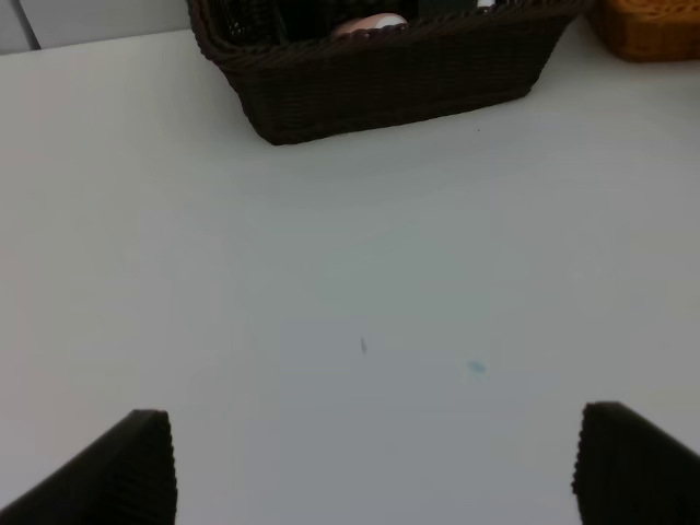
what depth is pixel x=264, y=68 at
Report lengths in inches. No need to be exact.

17 in.

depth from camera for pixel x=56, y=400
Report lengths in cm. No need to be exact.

37 cm.

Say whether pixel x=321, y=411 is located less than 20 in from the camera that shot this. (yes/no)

Yes.

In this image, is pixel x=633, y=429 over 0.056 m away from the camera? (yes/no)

Yes.

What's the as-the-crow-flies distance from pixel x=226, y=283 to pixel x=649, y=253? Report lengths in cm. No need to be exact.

27 cm.

